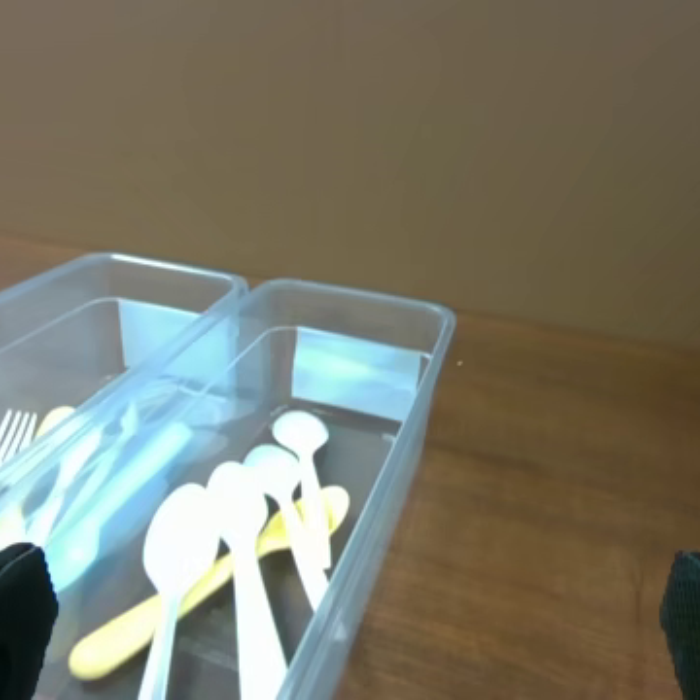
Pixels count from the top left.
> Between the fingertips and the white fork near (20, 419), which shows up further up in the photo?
The white fork near (20, 419).
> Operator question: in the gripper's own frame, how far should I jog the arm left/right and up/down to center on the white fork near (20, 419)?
0.229 meters left / 0.148 meters down.
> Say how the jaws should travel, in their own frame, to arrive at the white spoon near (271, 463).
0.055 meters left / 0.154 meters down / 0.251 meters forward.
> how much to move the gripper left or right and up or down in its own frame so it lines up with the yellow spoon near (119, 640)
0.104 meters left / 0.157 meters down.
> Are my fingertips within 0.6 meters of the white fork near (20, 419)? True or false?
True.
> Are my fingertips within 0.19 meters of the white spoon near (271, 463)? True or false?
False.
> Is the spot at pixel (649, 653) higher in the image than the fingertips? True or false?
False.
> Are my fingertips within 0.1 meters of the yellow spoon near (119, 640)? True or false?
False.
